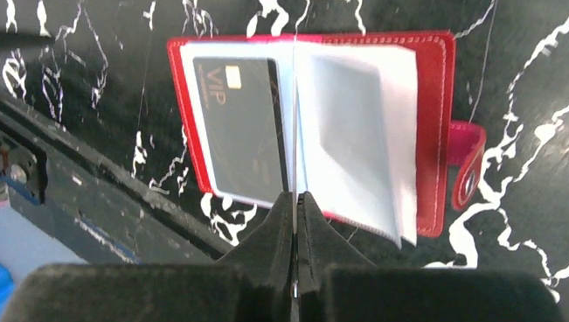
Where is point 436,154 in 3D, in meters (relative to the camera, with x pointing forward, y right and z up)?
(0.178, 0.073, 0.003)

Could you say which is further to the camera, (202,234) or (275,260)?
(202,234)

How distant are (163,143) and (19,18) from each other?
0.14m

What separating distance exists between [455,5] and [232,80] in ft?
0.37

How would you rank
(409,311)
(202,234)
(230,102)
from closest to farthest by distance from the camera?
1. (409,311)
2. (230,102)
3. (202,234)

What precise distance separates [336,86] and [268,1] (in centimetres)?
5.4

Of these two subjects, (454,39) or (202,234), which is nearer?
(454,39)

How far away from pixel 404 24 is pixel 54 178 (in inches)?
13.56

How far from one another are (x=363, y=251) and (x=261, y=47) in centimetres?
13.3

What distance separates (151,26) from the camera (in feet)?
0.74

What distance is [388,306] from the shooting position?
0.102ft

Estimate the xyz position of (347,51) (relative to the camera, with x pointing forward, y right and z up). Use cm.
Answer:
(17.4, 2.9, 5.1)

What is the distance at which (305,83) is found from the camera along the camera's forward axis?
18.9 centimetres

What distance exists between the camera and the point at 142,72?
247 mm

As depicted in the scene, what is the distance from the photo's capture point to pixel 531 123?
15.7 centimetres

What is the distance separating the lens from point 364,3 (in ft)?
0.55

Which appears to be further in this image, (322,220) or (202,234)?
(202,234)

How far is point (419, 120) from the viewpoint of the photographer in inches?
6.90

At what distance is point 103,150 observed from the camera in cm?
30.4

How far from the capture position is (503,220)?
0.594ft

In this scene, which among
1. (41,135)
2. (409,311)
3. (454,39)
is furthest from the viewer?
(41,135)

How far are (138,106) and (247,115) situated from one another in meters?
0.10

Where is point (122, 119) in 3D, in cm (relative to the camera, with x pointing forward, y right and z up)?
(27.7, -11.7, 3.0)
